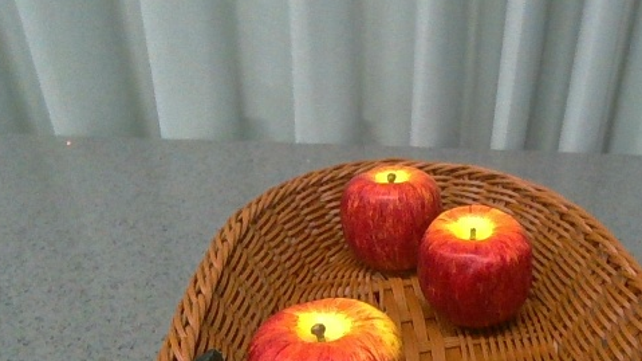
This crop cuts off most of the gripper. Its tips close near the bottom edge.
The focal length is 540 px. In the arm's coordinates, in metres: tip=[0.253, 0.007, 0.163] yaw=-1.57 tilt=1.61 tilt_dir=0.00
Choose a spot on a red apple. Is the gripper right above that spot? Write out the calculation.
Red apple: pixel (390, 201)
Going straight down, the gripper lands: below the image
Offset right in the image ≈ -0.006 m
Offset up in the image ≈ 0.238 m
Image right, in the arm's axes = (cos(yaw), sin(yaw)) = (cos(-1.57), sin(-1.57)) = (0.001, -1.000)
Image up, in the arm's axes = (-sin(yaw), cos(yaw)) = (1.000, 0.001)
Move = offset right × image right + offset up × image up = -0.006 × (0.001, -1.000) + 0.238 × (1.000, 0.001) = (0.238, 0.006) m
New position = tip + move = (0.253, 0.007) + (0.238, 0.006) = (0.491, 0.013) m
Length of the move = √(0.238² + 0.006²) = 0.238 m
Lined up (within 0.02 m)? 0.238 ≥ 0.02, so no
